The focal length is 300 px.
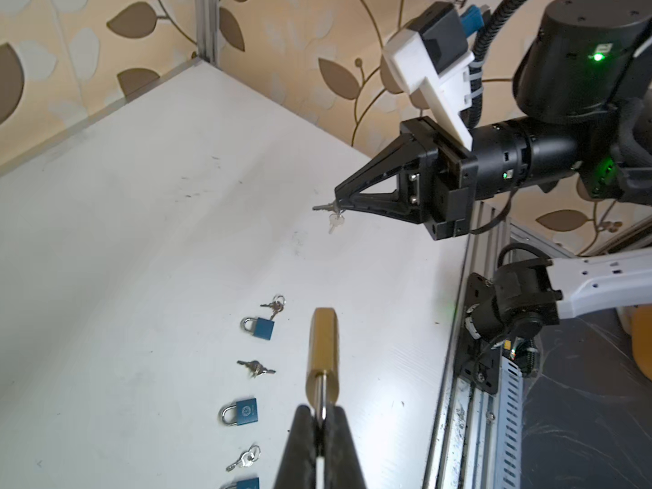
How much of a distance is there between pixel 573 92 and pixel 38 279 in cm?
57.6

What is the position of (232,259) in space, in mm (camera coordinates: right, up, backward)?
(-144, -23, -465)

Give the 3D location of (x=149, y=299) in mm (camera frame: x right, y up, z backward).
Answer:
(-238, -69, -402)

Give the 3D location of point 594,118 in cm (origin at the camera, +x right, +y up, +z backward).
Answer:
(19.3, 8.5, -22.2)

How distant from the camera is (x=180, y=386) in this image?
14.14 inches

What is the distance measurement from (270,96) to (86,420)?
0.712 metres

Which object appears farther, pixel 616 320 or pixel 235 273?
pixel 616 320

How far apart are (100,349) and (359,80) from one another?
0.645 metres

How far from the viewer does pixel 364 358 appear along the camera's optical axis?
1.444 feet

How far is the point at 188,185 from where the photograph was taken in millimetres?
515

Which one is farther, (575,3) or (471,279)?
(471,279)

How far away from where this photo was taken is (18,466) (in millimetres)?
287

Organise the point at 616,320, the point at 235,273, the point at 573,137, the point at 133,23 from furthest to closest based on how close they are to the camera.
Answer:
the point at 616,320, the point at 133,23, the point at 235,273, the point at 573,137

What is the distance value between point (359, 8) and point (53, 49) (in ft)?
1.676

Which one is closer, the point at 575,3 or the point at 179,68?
the point at 575,3

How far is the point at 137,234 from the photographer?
44.5 cm

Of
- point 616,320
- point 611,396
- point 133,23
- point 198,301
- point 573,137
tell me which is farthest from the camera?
point 616,320

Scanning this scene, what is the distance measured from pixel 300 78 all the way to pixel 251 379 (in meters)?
0.623

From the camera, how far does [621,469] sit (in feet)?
1.491

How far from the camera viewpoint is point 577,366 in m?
0.535

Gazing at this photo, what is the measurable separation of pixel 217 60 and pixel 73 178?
0.464 m

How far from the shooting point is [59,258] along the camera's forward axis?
398 millimetres

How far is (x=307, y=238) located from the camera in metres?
0.525
